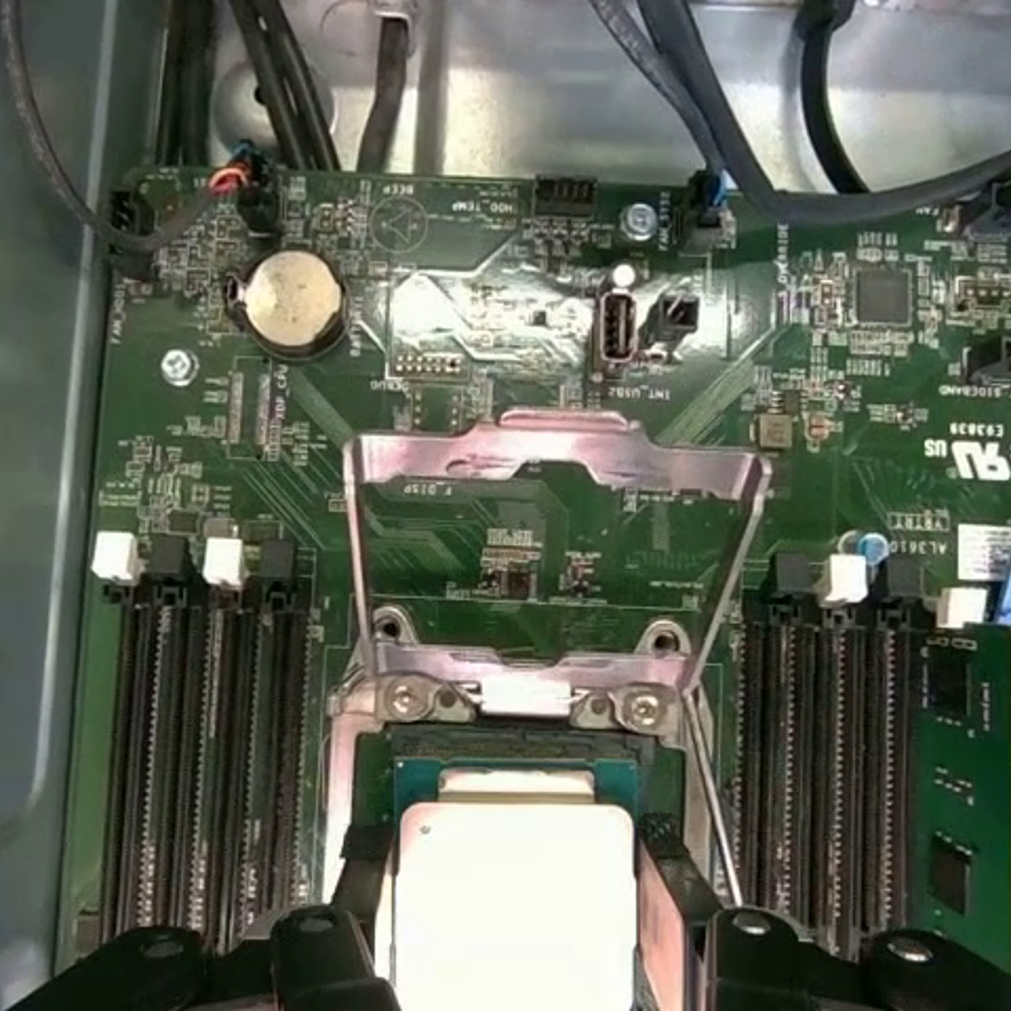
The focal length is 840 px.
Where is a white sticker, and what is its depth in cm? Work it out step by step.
Position in the image: (986, 548)
Opposite edges: (988, 525), (988, 580)
Apparent size = 580 - 525 = 55 px
True size ≈ 1.1 cm
Depth = focal length * true size / apparent size = 840 * 1.1 / 55 = 16.8 cm
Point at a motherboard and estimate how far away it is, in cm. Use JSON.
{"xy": [913, 388], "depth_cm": 17.3}
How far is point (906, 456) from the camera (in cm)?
17.1
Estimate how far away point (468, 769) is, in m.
0.154
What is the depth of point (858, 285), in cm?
17.4
